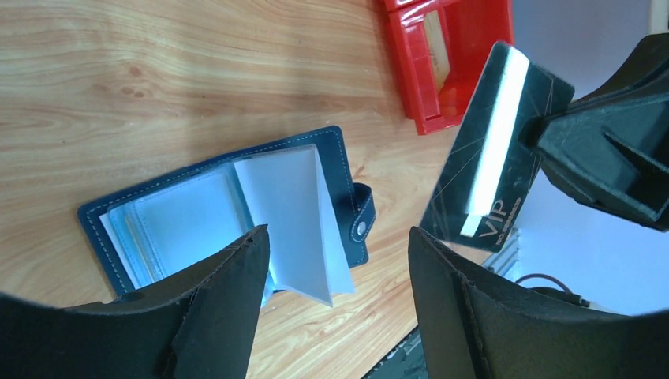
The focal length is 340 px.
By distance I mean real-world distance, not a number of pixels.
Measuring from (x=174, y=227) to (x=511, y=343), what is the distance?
6.93 inches

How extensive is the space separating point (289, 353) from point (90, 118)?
0.207 metres

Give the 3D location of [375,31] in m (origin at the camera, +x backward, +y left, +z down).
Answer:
(-0.327, -0.034, -0.155)

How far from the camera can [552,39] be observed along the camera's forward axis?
0.642 meters

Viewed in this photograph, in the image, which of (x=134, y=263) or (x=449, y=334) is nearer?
(x=449, y=334)

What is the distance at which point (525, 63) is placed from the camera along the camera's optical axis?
5.43 inches

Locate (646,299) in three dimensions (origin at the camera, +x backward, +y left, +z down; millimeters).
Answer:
(-651, -591, 206)

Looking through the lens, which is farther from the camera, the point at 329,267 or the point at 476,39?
the point at 476,39

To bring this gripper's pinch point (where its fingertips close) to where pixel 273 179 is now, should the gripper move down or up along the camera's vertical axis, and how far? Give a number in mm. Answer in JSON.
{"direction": "up", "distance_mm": 25}

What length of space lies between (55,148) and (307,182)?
0.115 m

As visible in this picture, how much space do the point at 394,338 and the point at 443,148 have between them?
0.807ft

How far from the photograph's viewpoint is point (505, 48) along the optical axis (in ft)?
0.434

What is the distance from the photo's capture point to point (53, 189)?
0.496 ft

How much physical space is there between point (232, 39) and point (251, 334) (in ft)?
0.586

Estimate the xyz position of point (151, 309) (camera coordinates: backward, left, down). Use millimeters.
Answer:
(-60, 34, 21)

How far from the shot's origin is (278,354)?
25.5cm

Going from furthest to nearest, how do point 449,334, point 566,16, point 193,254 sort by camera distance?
point 566,16
point 193,254
point 449,334

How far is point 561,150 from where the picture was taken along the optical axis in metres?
0.153

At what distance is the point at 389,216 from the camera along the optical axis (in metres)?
0.362

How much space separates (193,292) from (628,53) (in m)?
0.777

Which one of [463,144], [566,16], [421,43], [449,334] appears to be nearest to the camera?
[449,334]

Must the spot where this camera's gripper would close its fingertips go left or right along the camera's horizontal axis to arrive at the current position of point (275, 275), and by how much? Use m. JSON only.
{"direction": "left", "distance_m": 0.042}

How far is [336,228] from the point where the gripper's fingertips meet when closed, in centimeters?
4.8

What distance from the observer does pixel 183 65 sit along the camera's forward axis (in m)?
0.192

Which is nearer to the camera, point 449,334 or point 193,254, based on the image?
point 449,334

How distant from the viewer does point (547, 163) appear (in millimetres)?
162

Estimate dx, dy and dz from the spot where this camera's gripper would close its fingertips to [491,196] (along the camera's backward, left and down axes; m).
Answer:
(-0.004, -0.070, -0.016)
